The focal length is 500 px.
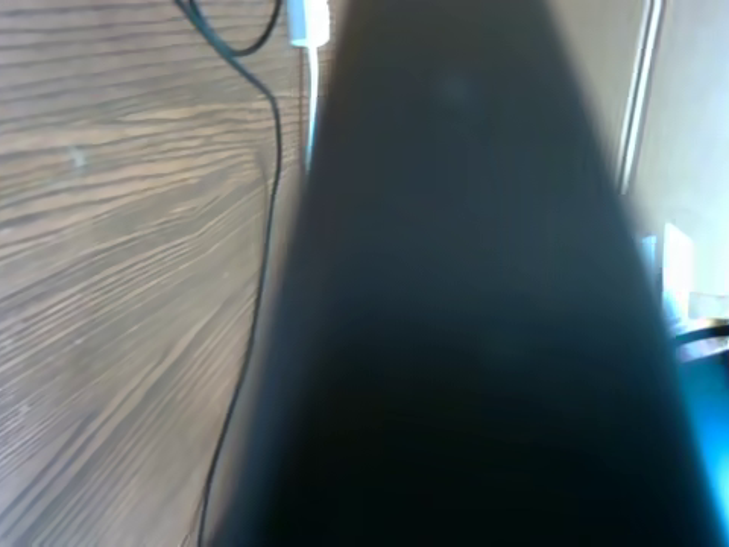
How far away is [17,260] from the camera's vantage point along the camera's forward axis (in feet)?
0.819

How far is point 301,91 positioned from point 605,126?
1.943 ft

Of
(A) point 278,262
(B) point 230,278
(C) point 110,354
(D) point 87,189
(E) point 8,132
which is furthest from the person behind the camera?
(A) point 278,262

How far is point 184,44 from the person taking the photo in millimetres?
356

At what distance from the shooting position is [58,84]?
0.264m

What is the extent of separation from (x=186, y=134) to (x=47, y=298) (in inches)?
6.18

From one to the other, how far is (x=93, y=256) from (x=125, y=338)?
0.061 meters

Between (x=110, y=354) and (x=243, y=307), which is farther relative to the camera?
(x=243, y=307)

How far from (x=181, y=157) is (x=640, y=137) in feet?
2.654

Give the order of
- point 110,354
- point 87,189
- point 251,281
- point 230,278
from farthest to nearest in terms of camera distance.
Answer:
point 251,281, point 230,278, point 110,354, point 87,189

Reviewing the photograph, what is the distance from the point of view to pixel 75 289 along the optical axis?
0.285 meters

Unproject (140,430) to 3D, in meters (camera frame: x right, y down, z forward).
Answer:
(-0.154, 0.108, 0.345)

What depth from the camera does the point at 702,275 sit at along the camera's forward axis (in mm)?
920

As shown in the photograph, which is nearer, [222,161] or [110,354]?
[110,354]

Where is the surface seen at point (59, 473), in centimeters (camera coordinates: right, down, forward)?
(-17.2, 11.3, 28.5)

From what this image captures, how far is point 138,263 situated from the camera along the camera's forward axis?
0.332m

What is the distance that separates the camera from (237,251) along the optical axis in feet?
1.472

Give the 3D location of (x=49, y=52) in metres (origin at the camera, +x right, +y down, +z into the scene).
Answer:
(-0.161, -0.113, 0.257)

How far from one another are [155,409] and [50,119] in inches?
7.99

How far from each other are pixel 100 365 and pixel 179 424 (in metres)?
0.102

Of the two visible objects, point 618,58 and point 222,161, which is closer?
point 222,161

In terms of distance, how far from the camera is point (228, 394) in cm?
45.4

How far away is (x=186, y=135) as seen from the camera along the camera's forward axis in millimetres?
368
